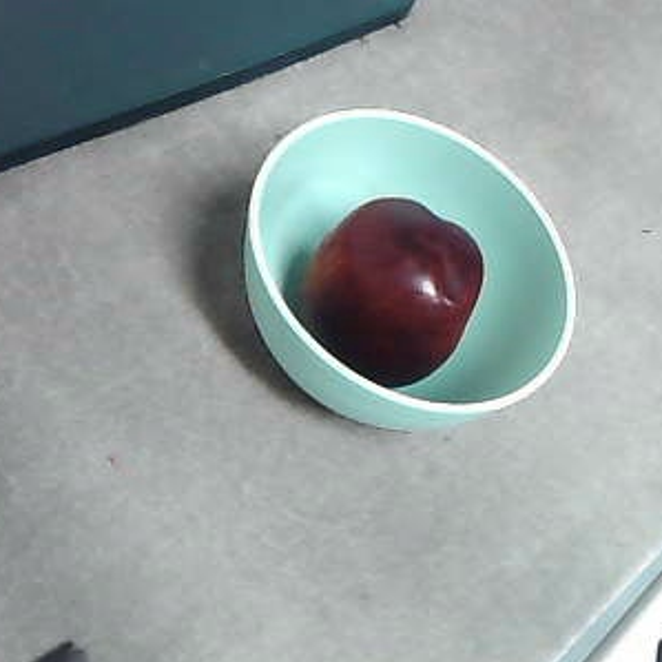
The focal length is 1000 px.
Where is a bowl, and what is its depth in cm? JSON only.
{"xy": [346, 158], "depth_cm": 36.8}
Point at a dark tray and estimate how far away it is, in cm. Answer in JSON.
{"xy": [32, 23], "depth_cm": 38.3}
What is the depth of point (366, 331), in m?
0.34
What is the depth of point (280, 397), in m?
0.36
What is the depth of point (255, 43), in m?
0.42
